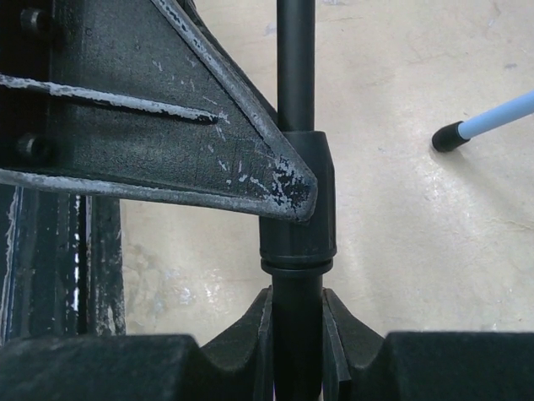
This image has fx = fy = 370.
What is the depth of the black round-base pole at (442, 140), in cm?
29.1
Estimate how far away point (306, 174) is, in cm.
10.1
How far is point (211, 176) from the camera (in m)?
0.097
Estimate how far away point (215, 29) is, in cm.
40.0
